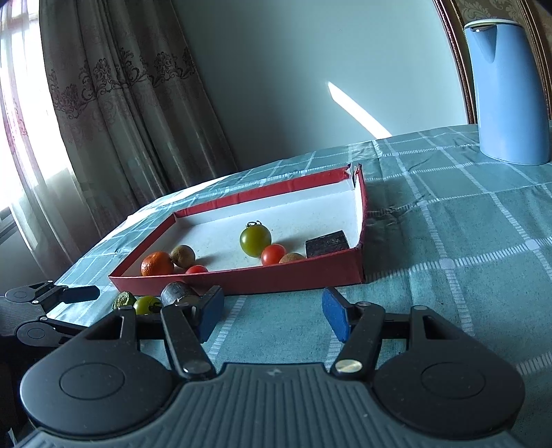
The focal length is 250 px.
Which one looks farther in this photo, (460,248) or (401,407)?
(460,248)

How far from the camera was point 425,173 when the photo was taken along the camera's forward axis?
12.57 inches

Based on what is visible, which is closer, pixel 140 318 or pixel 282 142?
pixel 140 318

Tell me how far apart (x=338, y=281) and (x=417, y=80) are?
970 mm

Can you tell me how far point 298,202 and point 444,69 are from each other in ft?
2.856

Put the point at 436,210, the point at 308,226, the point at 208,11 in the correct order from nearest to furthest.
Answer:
the point at 436,210 < the point at 308,226 < the point at 208,11

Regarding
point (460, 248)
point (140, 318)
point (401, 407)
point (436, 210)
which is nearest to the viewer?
point (401, 407)

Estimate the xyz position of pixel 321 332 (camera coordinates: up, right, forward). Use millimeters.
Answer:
(-72, 34, 169)

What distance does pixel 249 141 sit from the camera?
1.339 m

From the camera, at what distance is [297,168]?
55.1 centimetres

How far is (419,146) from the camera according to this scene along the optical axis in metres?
0.430

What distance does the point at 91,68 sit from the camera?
29.11 inches

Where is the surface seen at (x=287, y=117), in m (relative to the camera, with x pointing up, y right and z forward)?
(0.534, 0.069, 1.156)

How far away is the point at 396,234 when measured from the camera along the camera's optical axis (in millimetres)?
229

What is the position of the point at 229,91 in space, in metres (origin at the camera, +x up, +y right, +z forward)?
(0.731, -0.231, 1.220)

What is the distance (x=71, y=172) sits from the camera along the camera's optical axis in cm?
77.1

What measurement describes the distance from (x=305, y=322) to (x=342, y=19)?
44.02 inches

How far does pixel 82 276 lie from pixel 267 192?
0.426 metres

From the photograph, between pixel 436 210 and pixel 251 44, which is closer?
pixel 436 210

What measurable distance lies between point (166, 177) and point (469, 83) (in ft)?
4.326

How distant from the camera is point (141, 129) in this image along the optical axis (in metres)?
1.004

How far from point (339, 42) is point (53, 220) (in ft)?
4.389

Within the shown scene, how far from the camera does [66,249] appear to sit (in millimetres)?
760
